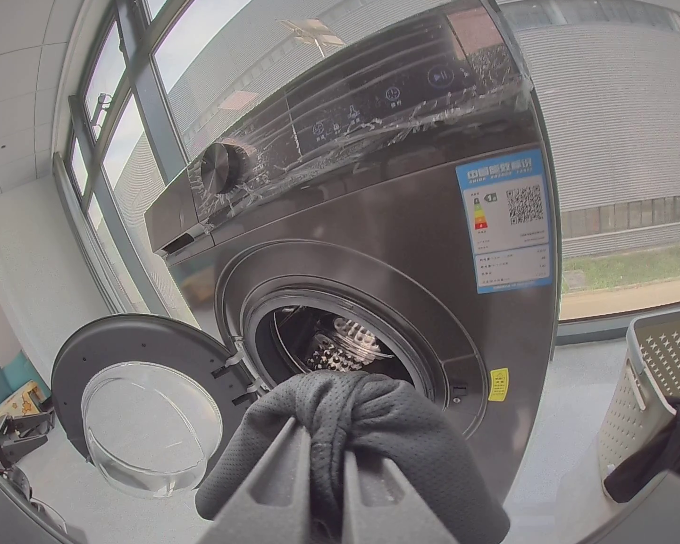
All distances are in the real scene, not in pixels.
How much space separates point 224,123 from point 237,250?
1038 millimetres

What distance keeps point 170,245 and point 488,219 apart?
1.532 feet

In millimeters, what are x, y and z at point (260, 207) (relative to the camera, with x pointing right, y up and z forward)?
(-88, 73, 260)

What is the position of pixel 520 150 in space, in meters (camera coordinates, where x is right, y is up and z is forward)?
(0.133, 0.089, 0.148)

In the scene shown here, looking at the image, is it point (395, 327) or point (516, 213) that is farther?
point (395, 327)

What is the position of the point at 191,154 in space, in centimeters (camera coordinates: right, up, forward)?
(-82.2, 67.4, 116.0)

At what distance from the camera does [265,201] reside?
0.25 meters

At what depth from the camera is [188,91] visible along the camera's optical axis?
3.253ft

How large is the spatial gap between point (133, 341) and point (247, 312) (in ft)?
0.74

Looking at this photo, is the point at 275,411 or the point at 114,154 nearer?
the point at 275,411

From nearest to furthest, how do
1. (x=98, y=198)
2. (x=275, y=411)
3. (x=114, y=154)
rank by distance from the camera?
(x=275, y=411)
(x=114, y=154)
(x=98, y=198)

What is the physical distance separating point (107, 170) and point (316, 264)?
2.80 metres

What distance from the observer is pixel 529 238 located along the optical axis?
0.17m

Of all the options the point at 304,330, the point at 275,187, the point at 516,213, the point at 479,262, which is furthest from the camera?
the point at 304,330

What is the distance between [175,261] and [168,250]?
25 mm

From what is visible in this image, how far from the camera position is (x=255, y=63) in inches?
31.51

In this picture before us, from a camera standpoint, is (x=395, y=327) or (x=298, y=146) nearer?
(x=298, y=146)

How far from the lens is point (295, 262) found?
28.7cm

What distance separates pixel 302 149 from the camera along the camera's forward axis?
0.684ft

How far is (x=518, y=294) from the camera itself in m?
0.19

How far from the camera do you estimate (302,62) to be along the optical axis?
0.73 meters

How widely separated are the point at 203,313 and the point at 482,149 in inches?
19.75

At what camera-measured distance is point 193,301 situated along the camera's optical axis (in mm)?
441
